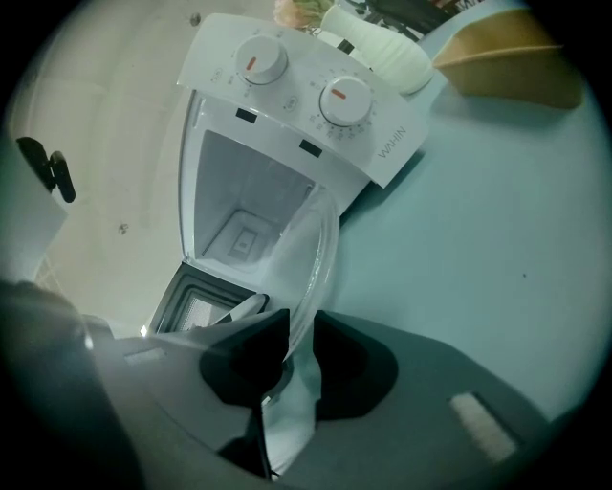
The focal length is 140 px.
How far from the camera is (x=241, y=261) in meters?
0.380

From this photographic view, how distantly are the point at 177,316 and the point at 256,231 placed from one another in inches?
13.34

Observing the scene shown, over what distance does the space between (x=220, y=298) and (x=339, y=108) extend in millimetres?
373

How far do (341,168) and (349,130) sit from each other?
5.2 cm

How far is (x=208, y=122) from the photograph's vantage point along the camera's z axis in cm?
11.8

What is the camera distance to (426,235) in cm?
9.0

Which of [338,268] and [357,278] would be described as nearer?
[357,278]

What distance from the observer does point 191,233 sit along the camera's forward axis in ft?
0.756

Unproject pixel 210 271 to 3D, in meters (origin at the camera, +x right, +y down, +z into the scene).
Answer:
(-0.216, 0.069, 0.298)

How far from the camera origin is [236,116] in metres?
0.117

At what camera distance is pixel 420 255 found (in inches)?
3.53

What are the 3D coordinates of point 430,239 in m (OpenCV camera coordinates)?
(0.092, -0.001, 0.086)

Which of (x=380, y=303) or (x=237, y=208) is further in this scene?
(x=237, y=208)

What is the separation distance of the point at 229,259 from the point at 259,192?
23.0 centimetres

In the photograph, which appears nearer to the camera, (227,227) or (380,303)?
(380,303)

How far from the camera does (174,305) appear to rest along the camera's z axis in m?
0.227

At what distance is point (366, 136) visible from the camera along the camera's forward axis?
0.341 feet
